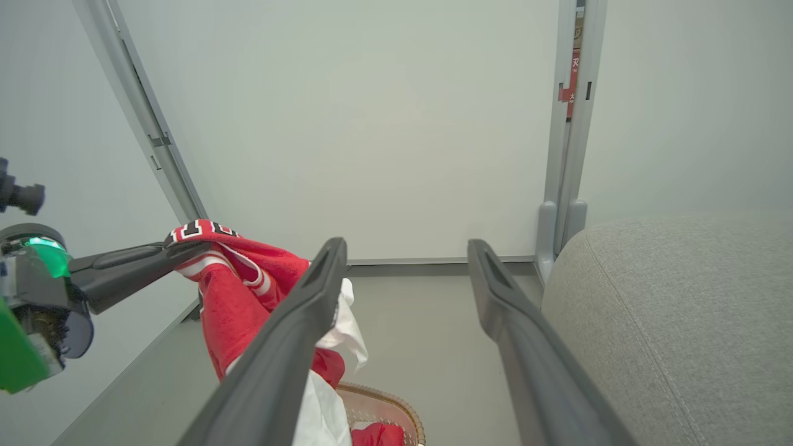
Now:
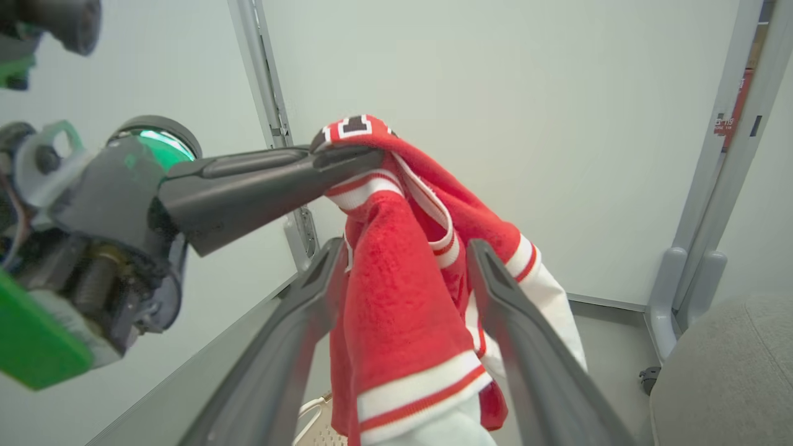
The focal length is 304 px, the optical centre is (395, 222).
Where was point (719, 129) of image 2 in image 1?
[562, 96]
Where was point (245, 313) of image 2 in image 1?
[152, 341]
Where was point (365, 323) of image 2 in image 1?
moved
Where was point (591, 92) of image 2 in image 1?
[457, 74]
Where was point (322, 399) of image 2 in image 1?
hidden
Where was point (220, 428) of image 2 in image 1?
on the gripper
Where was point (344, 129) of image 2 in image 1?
moved
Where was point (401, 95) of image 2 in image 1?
[287, 90]
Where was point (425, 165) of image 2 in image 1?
moved
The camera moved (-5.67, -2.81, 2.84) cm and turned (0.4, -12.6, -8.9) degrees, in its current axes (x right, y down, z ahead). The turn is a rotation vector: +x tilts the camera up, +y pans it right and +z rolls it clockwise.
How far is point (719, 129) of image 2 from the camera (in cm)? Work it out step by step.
Same point in image 1: (562, 96)
Lens distortion: too large to triangulate
Estimated depth ≈ 50.1 cm
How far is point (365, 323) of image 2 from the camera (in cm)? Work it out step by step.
Same point in image 1: it moved, so can't triangulate
Estimated depth ≈ 10.7 cm
